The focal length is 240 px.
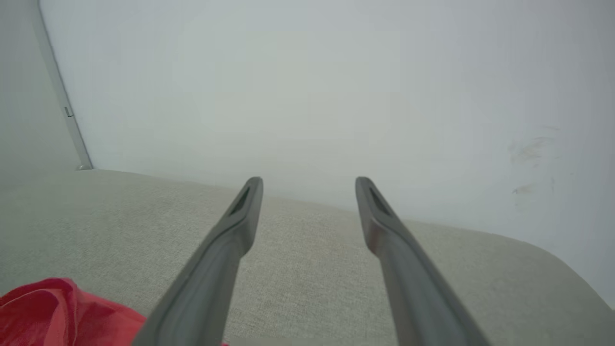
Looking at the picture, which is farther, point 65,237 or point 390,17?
point 390,17

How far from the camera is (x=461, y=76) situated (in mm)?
475

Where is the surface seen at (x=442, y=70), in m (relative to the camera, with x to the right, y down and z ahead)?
(0.284, -0.206, 0.481)

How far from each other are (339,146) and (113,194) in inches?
19.98

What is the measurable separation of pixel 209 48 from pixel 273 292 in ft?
1.99

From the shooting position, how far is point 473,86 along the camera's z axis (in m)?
0.47

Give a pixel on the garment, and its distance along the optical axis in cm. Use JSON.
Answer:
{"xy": [58, 312], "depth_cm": 17.2}

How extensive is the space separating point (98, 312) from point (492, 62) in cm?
70.9

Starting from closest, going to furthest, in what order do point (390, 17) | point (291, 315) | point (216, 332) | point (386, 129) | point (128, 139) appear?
point (216, 332)
point (291, 315)
point (390, 17)
point (386, 129)
point (128, 139)

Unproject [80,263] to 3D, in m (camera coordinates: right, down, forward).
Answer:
(-0.294, 0.123, 0.295)

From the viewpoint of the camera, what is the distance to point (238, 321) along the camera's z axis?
9.31 inches

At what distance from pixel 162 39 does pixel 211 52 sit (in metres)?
0.16

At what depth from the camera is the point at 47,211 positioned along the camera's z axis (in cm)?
40.1

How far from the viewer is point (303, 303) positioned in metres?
0.26

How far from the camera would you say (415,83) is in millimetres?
504

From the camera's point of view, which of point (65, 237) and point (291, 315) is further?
point (65, 237)

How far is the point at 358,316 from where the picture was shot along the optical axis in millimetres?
247

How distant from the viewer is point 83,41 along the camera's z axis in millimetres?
711
